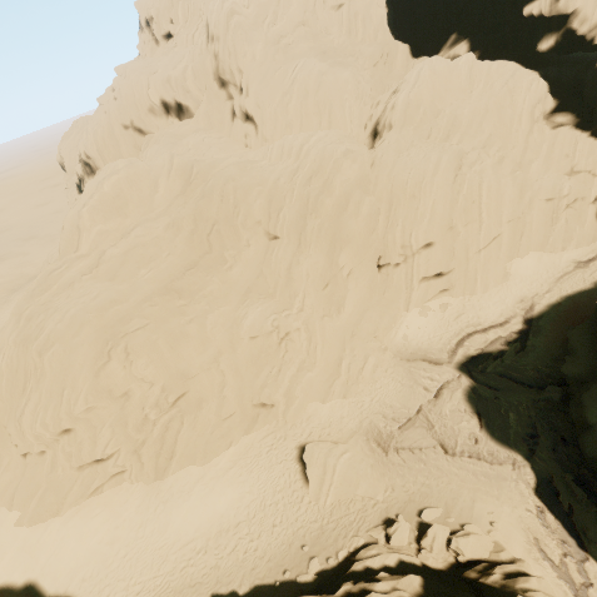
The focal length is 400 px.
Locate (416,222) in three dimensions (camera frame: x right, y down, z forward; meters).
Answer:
(8.70, -5.60, 29.60)

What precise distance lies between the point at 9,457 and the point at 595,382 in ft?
112

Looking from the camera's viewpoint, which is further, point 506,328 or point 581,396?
point 506,328

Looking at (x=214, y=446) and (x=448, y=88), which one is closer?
(x=214, y=446)

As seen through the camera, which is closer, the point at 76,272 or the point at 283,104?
the point at 76,272

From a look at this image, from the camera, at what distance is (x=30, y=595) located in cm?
2125

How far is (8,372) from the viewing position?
23.1 meters

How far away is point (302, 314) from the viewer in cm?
2745

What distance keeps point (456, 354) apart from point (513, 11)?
32.8 metres

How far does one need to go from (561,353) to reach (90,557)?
30.0 m

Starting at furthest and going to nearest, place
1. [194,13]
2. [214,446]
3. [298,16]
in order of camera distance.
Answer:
1. [194,13]
2. [298,16]
3. [214,446]

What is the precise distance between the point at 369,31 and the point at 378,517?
4581 centimetres

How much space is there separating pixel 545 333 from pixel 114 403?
2779cm

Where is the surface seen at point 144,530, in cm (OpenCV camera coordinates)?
(-878, 1325, 2267)

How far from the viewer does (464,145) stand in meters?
32.2

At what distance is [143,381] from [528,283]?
2877 cm

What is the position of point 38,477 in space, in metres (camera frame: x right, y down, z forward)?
(-15.29, 10.55, 23.46)

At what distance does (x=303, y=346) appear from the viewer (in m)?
27.8

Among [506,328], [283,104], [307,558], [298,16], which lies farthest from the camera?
[298,16]

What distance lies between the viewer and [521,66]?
35.3m

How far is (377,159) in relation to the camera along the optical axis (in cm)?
3200

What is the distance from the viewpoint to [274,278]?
93.0 ft

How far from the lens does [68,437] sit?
22369 millimetres
